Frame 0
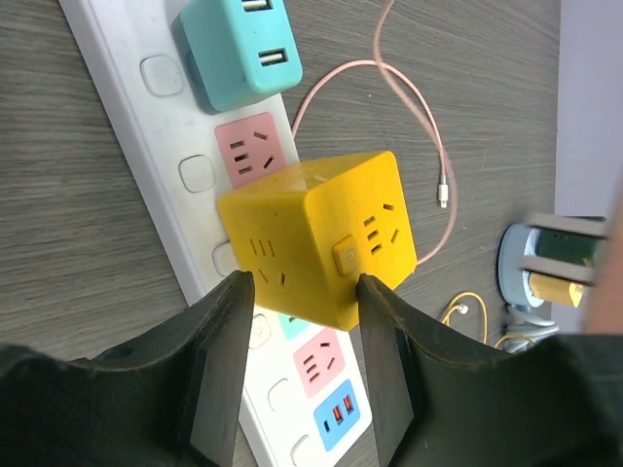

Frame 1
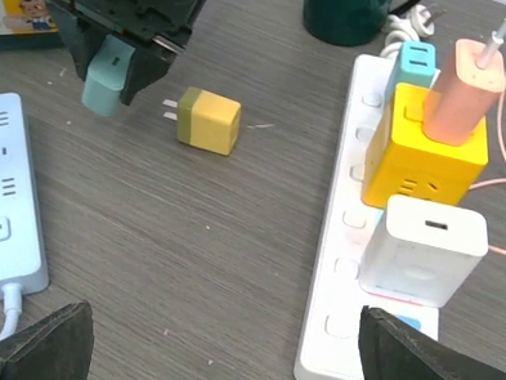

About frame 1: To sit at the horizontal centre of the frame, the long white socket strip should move left.
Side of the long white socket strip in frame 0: left.
